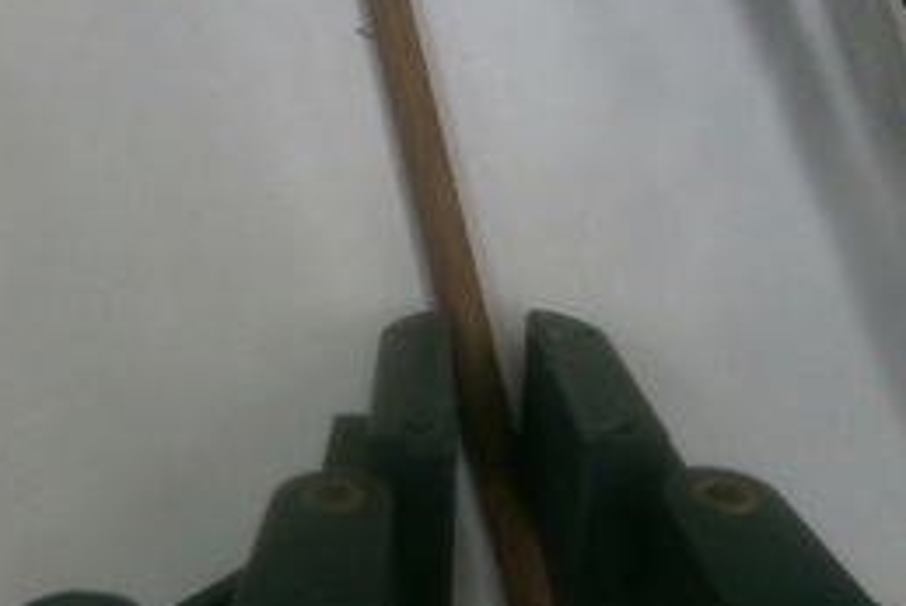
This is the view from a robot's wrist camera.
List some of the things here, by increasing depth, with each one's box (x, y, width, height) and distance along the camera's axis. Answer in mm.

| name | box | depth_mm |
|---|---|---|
| round metal object | [693, 476, 70, 39] | 70 |
| round metal object | [301, 476, 66, 39] | 72 |

